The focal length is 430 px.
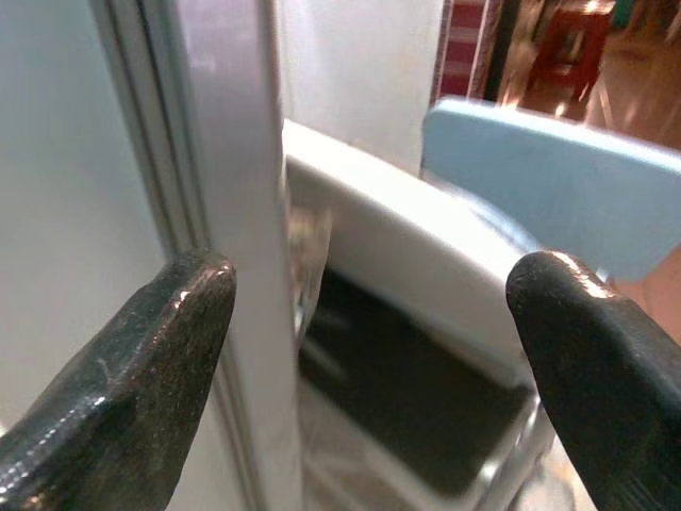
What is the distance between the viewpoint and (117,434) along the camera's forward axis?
57mm

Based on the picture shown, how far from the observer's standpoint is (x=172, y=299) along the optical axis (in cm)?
7.4

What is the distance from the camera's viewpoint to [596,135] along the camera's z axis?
0.531 metres

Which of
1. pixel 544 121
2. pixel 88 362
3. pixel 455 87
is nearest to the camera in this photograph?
pixel 88 362

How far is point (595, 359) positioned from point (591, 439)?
1.4 cm

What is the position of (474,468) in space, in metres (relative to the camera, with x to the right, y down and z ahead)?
(0.135, 0.223, 0.439)

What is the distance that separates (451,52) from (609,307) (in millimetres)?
733

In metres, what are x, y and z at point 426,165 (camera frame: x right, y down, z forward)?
(0.140, -0.140, 0.714)

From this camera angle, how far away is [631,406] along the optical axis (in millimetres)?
62

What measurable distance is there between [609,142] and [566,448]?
1.782 ft

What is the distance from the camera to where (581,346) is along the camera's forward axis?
0.074 m

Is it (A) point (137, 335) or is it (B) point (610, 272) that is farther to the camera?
(B) point (610, 272)

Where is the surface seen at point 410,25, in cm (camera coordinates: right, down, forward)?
(11.5, -37.8, 72.3)

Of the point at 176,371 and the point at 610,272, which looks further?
the point at 610,272

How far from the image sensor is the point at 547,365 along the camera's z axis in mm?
86

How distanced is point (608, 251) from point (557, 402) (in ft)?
1.937

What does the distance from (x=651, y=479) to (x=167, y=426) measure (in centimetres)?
7.2

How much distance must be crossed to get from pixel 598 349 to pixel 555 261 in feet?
0.073

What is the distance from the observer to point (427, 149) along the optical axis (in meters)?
0.696

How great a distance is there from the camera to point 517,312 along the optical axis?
0.097m

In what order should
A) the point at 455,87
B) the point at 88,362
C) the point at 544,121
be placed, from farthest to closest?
1. the point at 455,87
2. the point at 544,121
3. the point at 88,362

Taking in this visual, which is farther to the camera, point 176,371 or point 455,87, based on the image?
point 455,87

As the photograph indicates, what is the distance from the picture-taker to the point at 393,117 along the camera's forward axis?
812 millimetres
